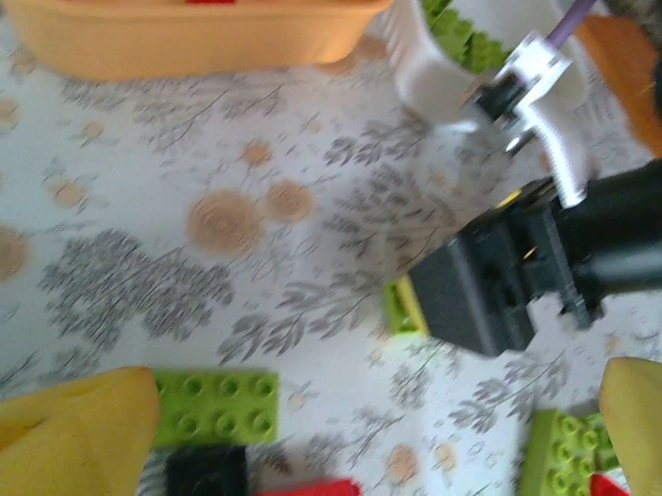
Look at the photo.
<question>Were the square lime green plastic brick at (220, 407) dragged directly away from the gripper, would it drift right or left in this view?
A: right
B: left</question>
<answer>B</answer>
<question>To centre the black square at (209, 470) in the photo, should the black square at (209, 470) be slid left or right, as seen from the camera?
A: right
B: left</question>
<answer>A</answer>
